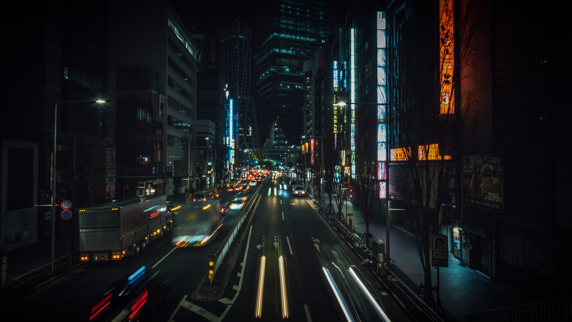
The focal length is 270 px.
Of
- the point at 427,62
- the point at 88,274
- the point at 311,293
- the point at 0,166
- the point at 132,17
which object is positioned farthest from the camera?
the point at 132,17

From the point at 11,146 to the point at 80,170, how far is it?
7624 millimetres

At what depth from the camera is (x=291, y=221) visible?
2752 centimetres

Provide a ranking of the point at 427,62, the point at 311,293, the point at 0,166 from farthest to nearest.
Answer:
the point at 0,166 > the point at 311,293 > the point at 427,62

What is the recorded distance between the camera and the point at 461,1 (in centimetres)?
1373

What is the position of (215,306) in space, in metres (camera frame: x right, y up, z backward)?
(-2.57, -5.33, -9.92)

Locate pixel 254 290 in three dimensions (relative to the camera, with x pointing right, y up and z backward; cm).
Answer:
(-134, -544, -1143)

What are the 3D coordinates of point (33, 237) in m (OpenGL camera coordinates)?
(-18.30, -5.54, -19.62)

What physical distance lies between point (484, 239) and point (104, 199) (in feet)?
106

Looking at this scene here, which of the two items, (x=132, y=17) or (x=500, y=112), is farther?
(x=132, y=17)

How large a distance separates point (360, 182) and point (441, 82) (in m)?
14.0

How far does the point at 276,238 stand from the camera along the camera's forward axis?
67.5 ft

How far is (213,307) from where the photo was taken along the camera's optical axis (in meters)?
9.84

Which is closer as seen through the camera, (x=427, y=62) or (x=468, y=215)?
(x=427, y=62)

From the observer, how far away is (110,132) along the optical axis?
3206 cm

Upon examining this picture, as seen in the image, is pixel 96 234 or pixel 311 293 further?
pixel 96 234

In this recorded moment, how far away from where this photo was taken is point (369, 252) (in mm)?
14867

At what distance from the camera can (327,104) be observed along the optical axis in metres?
60.3

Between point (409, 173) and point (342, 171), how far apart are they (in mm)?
13228

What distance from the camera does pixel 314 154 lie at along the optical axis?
166 ft

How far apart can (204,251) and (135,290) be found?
28.8ft

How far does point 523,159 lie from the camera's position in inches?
447

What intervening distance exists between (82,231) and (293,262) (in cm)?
1122
